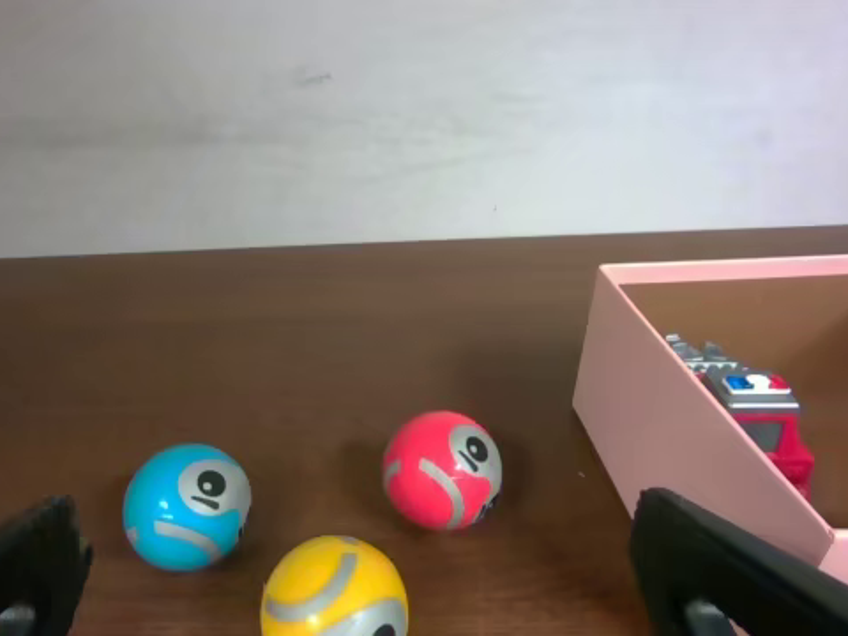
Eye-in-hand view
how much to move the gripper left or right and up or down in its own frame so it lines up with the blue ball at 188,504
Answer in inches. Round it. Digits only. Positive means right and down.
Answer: -3, 4
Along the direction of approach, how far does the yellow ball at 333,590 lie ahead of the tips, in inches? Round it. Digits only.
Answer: 3
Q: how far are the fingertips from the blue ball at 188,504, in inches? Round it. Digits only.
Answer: 7
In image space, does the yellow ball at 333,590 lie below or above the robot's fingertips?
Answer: below
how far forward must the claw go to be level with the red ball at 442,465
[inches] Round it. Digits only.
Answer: 6
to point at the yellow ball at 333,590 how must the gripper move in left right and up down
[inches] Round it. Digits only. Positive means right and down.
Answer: 0, 4
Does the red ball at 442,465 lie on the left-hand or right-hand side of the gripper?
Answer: right
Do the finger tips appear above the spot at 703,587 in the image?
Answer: yes
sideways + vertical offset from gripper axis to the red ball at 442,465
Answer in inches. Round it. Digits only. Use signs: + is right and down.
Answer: 1, 4
